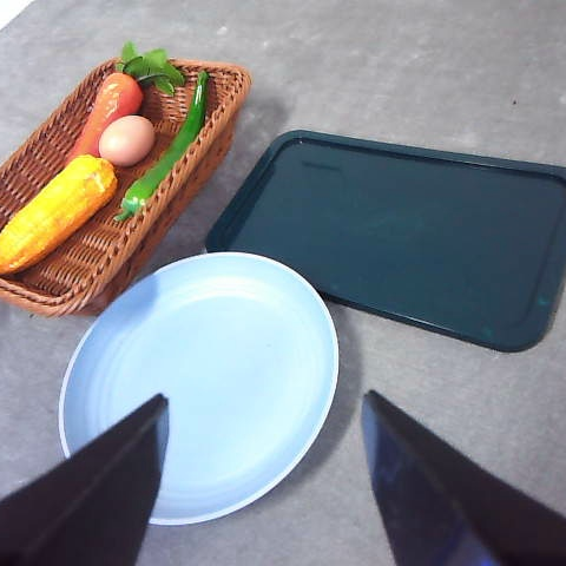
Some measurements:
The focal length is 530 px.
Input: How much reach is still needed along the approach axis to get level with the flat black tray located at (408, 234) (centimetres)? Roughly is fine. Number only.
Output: 29
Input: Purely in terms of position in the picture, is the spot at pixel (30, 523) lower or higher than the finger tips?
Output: lower
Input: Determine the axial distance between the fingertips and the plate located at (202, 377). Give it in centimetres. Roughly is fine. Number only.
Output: 23
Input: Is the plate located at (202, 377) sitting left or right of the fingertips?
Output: left
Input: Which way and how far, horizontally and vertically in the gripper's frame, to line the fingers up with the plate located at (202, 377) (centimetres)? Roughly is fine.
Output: left: 5, then down: 13
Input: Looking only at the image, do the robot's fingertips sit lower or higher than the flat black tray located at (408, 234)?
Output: lower
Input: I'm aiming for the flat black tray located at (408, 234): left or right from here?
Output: right
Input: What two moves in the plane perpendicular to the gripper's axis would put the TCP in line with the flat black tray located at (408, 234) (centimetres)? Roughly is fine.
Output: right: 11, then down: 4
